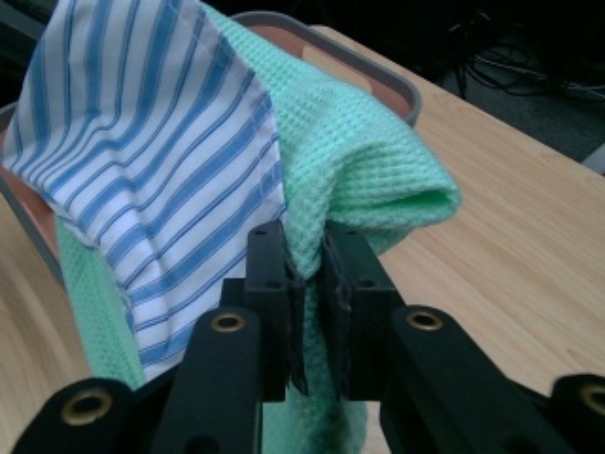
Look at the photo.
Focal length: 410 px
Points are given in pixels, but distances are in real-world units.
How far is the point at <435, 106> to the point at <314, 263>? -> I get 40.4 cm.
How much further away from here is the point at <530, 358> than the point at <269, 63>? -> Something like 15.2 cm.
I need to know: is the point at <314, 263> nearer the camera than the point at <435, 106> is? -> yep
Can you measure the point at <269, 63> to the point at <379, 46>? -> Just about 164.2 cm.
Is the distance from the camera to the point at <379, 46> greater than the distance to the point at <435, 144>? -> yep
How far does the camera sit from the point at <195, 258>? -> It's about 9.6 cm away.
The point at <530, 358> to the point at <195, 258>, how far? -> It's about 26.8 cm.
